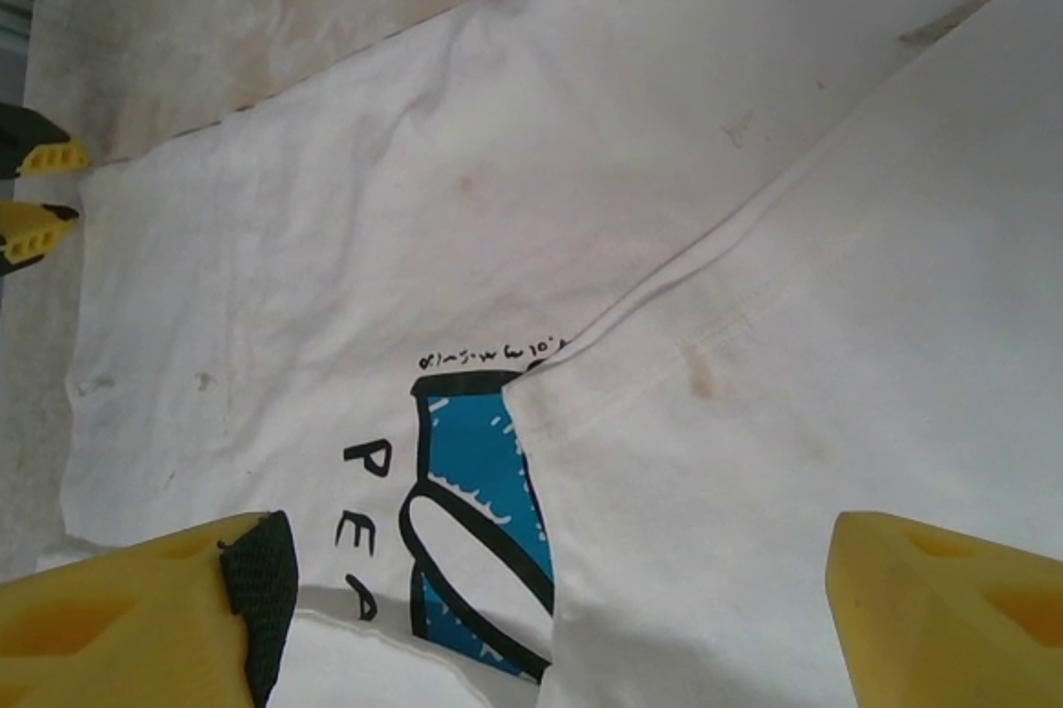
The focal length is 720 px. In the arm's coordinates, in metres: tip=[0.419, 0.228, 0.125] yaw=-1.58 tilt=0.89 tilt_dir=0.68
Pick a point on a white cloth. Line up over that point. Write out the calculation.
White cloth: pixel (912, 343)
Where the gripper would land: (831, 482)
Offset right in the image ≈ 0.022 m
Offset up in the image ≈ 0.033 m
Image right, in the arm's axes = (cos(yaw), sin(yaw)) = (cos(-1.58), sin(-1.58)) = (-0.009, -1.000)
Image up, in the arm's axes = (-sin(yaw), cos(yaw)) = (1.000, -0.009)
Move = offset right × image right + offset up × image up = 0.022 × (-0.009, -1.000) + 0.033 × (1.000, -0.009) = (0.033, -0.022) m
Target = tip + move = (0.419, 0.228) + (0.033, -0.022) = (0.452, 0.206) m
Length of the move = √(0.033² + (-0.022)²) = 0.040 m
Lined up before moving (within 0.02 m)? 0.040 ≥ 0.02, so no
